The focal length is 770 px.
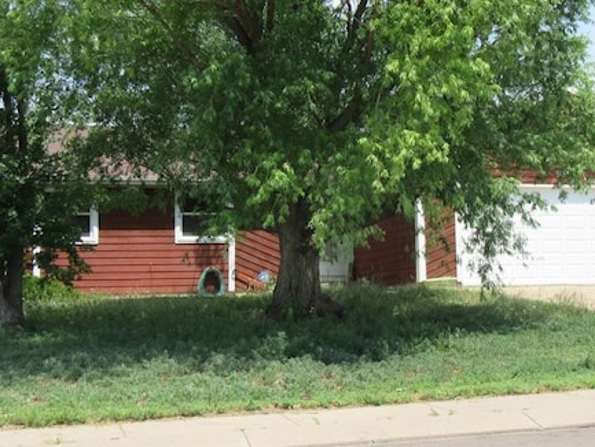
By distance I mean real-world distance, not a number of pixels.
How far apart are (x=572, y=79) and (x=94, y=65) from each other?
6.66 metres

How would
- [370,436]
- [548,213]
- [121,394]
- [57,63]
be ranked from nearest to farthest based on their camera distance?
[370,436], [121,394], [57,63], [548,213]

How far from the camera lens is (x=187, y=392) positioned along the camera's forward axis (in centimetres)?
899

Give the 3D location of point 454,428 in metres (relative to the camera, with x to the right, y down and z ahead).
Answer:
(1.56, 2.04, 7.60)

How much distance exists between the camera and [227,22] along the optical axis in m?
11.0

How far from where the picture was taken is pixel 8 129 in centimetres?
1236

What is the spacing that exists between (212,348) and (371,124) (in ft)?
13.4

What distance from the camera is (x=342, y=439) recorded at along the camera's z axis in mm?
7313

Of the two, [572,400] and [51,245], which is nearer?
[572,400]

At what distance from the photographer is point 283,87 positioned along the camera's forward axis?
9.65 m

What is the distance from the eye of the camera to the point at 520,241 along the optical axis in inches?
498

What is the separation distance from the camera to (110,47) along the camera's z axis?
387 inches

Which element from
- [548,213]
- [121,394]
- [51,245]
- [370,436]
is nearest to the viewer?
[370,436]

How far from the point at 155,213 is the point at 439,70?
461 inches

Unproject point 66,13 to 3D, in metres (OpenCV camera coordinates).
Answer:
(-2.99, -2.73, 10.20)

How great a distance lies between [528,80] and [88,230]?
11853 mm

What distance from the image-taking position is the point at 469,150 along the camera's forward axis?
10.6m

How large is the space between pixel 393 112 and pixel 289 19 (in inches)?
81.2

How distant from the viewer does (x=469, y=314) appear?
13.1 m

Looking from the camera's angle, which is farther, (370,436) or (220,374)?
(220,374)

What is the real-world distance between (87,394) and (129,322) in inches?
165

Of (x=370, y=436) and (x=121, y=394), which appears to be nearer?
(x=370, y=436)

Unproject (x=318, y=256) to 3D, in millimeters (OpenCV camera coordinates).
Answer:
(334, 529, 12363)
